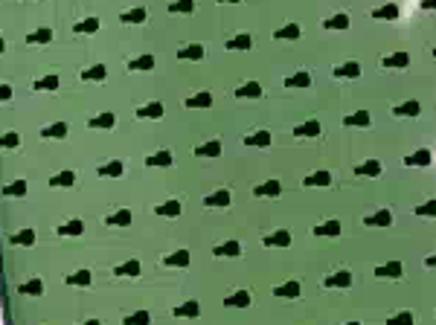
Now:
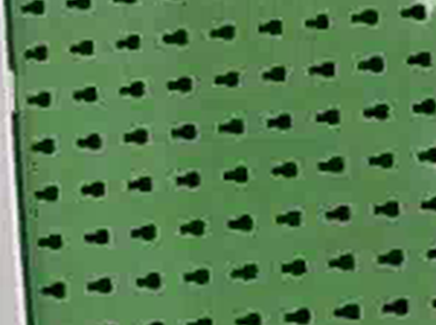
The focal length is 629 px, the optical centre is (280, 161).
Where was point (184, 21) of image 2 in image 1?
[149, 45]
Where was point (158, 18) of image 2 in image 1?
[122, 45]
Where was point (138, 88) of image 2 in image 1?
[107, 119]
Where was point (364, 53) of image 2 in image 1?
[338, 60]
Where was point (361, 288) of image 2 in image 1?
[361, 305]
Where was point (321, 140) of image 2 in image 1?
[302, 154]
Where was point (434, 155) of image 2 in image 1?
[422, 157]
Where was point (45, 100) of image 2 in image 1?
[12, 140]
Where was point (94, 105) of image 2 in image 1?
[63, 141]
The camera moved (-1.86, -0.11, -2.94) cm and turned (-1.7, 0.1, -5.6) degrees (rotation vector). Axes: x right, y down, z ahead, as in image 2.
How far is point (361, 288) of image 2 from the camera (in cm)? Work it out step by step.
Match in image 1: (361, 305)
Lens distortion: small
With the camera's turn undone = (361, 305) rotated by (1.7, -0.1, 5.6) degrees = (346, 293)
Parallax in x = 346 − 361 = -15 px
Pixels from centre = 346 − 280 = 66 px
Depth = (focal length × move right − pixels from centre × move ahead) / parallax = (629 × (-1.86) − 66 × (-2.94)) / (-15) = (-1169.94 − (-194.04)) / (-15) = -975.9 / (-15) = 65.1 cm
